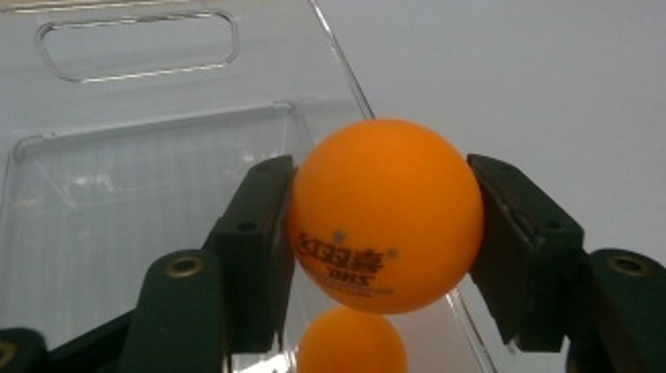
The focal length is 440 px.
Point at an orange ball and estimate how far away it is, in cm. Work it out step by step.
Location: (350, 347)
Edges: (297, 357), (405, 357)
Size in the image = 405 − 297 = 108 px
Actual size ≈ 3.8 cm
Distance = focal length × actual size ÷ size in the image = 440 × 3.8 ÷ 108 = 15.5 cm
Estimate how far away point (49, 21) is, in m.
0.186
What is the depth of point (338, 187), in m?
0.072
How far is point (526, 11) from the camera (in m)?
0.366
